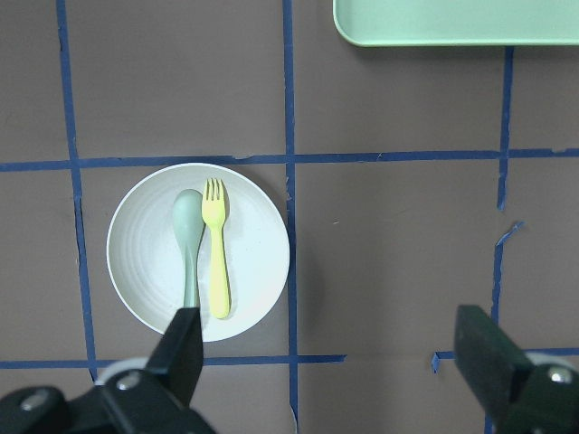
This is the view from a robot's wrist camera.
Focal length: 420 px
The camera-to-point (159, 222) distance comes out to 478 mm.
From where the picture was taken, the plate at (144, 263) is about 480 mm away.
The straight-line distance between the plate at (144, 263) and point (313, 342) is 216 mm.
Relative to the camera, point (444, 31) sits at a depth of 449 mm.
